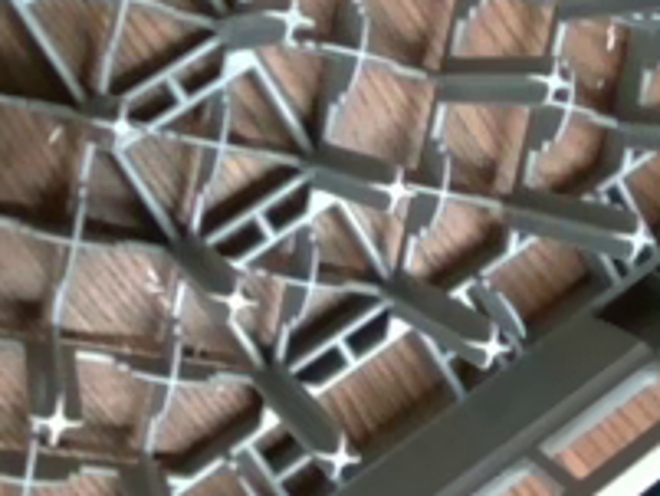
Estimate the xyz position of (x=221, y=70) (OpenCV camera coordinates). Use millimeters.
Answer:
(-35, -57, 341)

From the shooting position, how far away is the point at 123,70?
0.336 m

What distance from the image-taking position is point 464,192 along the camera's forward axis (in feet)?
1.211

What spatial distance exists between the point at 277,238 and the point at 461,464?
3.74 inches

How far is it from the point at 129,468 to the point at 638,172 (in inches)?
8.29

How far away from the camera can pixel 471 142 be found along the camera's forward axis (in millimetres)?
372

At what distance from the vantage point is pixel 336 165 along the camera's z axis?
1.144ft

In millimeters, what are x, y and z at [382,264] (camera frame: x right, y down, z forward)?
(18, 6, 367)

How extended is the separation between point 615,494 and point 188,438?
142 mm

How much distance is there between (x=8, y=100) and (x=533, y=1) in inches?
7.06

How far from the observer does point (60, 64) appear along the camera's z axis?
329mm

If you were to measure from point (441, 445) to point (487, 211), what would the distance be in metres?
0.083

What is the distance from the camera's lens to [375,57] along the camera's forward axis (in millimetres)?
354

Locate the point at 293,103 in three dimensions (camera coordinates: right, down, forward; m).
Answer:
(-0.012, -0.048, 0.351)

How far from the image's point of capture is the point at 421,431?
14.72 inches

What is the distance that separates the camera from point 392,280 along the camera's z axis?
367 mm

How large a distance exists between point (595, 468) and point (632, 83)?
0.459ft

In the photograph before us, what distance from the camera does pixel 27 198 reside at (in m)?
0.336
